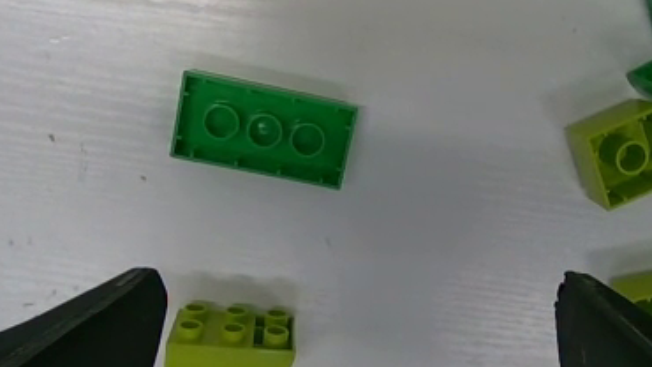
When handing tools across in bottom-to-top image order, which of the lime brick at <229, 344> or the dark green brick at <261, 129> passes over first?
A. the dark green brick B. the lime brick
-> B. the lime brick
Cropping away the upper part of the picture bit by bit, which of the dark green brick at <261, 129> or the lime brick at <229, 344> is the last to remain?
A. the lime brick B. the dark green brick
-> A. the lime brick
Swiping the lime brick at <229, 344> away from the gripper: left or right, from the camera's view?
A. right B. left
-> B. left
